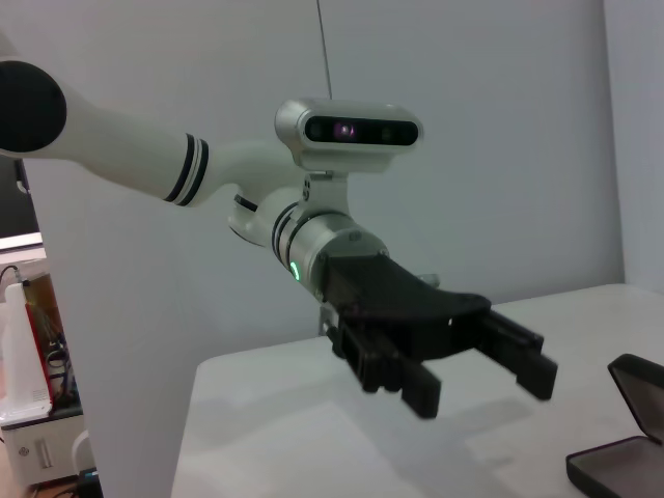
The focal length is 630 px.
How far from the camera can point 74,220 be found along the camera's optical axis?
799mm

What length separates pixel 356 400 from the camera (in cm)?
61.5

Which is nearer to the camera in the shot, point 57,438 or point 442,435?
point 442,435

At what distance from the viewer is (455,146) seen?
835mm

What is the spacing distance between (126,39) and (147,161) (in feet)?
1.240

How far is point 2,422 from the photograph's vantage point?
2.086 meters

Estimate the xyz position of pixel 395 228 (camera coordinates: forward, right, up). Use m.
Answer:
(0.847, 0.077, 0.029)

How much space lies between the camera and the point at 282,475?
0.488 metres

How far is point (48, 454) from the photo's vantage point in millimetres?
2107

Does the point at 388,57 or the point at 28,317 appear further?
the point at 28,317

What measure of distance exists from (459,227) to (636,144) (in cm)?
24.2

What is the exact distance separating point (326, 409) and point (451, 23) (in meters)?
0.508

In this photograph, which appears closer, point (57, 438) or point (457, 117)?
point (457, 117)

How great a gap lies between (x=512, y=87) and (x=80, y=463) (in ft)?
6.143

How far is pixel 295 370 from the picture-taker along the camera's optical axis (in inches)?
28.34

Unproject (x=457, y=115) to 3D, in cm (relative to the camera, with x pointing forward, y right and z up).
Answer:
(82.7, 15.5, 17.7)

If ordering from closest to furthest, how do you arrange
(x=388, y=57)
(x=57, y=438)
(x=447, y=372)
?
1. (x=447, y=372)
2. (x=388, y=57)
3. (x=57, y=438)

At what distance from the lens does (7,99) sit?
0.377 meters

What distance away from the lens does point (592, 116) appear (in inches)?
33.56

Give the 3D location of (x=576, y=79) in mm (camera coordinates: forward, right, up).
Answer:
(839, 314, 227)

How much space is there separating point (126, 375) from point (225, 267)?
0.197 metres

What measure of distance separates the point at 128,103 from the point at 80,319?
285mm

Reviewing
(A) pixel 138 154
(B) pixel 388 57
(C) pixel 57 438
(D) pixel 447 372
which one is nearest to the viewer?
(A) pixel 138 154
